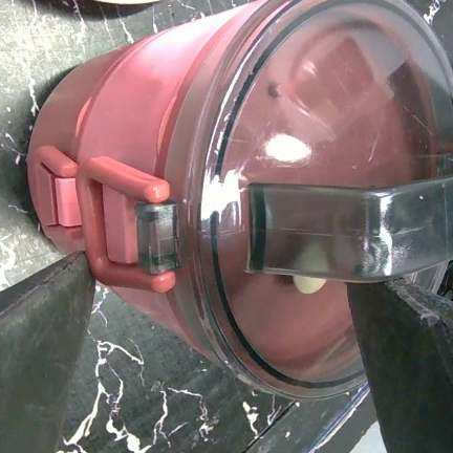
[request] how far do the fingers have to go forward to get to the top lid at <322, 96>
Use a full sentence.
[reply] The remaining forward travel before the fingers are even with the top lid at <322, 96> is 40 millimeters.
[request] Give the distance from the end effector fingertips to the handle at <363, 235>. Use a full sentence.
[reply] Measured at the fingertips, my distance to the handle at <363, 235> is 55 millimeters.
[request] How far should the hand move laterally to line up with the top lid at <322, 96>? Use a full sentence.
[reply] The lateral move that lines the hand up with the top lid at <322, 96> is 34 millimeters right.
